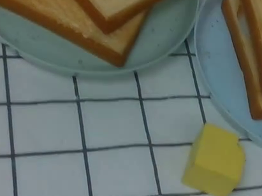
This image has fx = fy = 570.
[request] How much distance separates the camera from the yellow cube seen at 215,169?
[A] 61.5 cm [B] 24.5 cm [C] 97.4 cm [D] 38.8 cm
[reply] [D] 38.8 cm
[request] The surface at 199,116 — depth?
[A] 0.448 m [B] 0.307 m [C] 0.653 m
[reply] [A] 0.448 m
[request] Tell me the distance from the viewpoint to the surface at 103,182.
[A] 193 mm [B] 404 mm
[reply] [B] 404 mm
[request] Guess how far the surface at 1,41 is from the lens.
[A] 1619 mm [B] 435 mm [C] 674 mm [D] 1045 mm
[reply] [B] 435 mm
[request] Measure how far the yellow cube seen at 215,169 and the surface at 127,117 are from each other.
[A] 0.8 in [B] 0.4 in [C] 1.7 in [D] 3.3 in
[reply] [D] 3.3 in
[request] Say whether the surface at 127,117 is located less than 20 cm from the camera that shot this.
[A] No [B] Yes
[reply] [A] No
